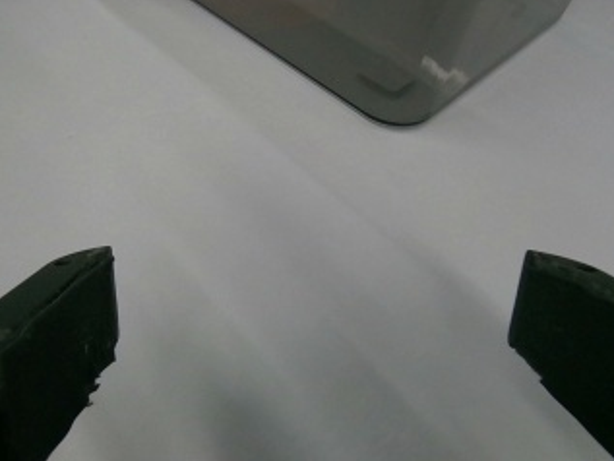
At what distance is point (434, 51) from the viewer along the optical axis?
0.732 feet

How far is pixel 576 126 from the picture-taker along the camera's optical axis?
0.667ft

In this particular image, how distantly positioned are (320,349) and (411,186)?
3.07 inches

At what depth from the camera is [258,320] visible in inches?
5.40

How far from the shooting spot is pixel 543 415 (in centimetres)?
13.1

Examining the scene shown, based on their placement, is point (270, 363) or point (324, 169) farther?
point (324, 169)

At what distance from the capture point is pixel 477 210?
17.1cm

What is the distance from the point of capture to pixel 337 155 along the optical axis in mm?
179

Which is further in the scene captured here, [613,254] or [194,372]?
[613,254]

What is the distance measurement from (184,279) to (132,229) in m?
0.030

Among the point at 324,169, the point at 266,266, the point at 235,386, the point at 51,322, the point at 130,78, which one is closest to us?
the point at 51,322

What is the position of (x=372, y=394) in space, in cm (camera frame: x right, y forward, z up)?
(2.0, 12.9, -4.9)

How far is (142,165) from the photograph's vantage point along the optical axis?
0.549 ft

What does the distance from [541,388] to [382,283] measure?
56mm

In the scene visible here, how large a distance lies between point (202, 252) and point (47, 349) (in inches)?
3.39

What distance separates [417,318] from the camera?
14.3 centimetres

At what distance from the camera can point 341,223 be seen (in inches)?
6.34

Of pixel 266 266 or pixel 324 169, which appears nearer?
pixel 266 266

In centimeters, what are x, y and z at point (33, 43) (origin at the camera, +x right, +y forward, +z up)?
(-14.1, 20.5, 9.7)

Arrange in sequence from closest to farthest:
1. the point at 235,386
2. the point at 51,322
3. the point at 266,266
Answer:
the point at 51,322
the point at 235,386
the point at 266,266

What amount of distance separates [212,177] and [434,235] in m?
0.089

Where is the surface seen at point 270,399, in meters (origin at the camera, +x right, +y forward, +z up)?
(-0.011, 0.124, -0.050)

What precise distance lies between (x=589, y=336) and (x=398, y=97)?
15.5 cm
